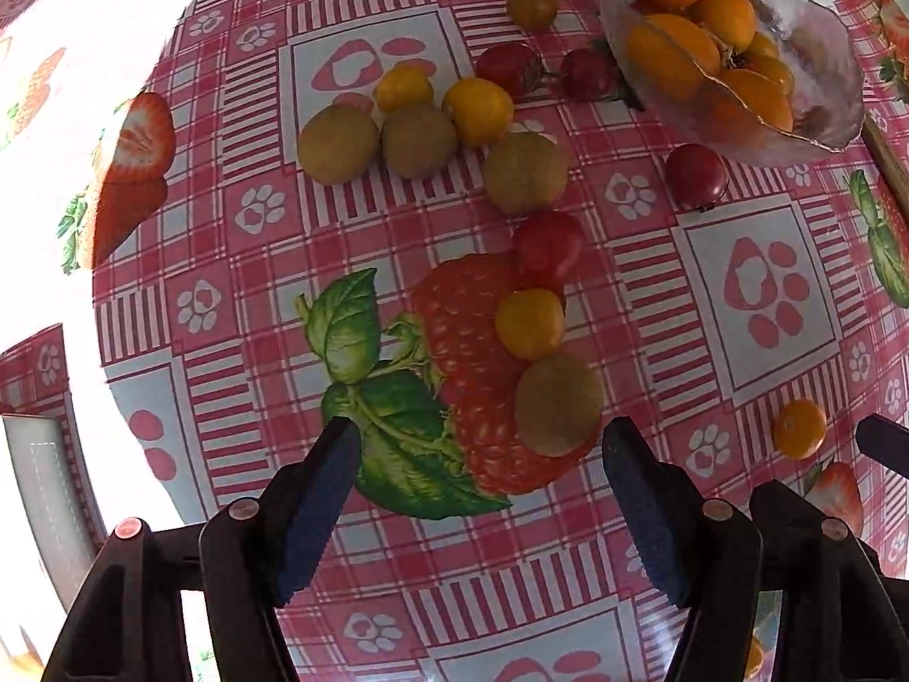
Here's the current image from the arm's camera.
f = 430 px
depth reading for the red cherry tomato at 548,242 ... 12cm.
width of the red cherry tomato at 548,242 ... 2cm.
the yellow-orange tomato at 529,317 width ... 2cm.
